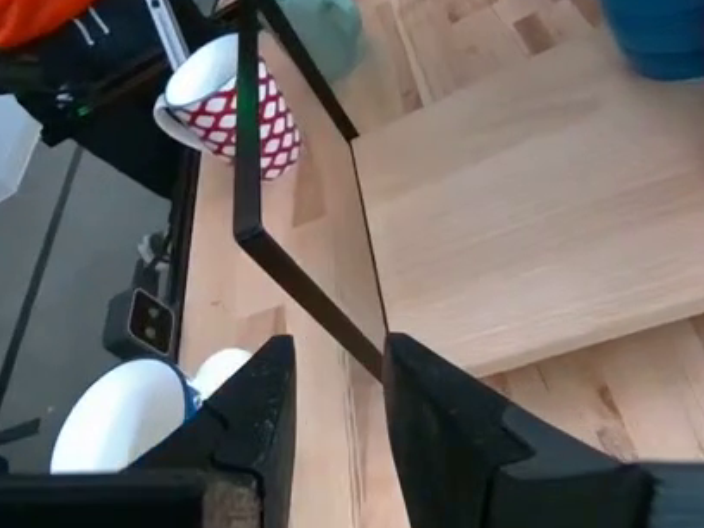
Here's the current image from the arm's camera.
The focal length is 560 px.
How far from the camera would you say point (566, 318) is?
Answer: Maybe 26.6cm.
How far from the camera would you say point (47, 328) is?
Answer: Maybe 206.8cm.
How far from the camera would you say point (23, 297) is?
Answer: Maybe 228.8cm.
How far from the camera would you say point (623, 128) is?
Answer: Maybe 31.2cm.
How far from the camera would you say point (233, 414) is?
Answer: Maybe 7.0cm.
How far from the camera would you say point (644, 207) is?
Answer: Maybe 28.2cm.
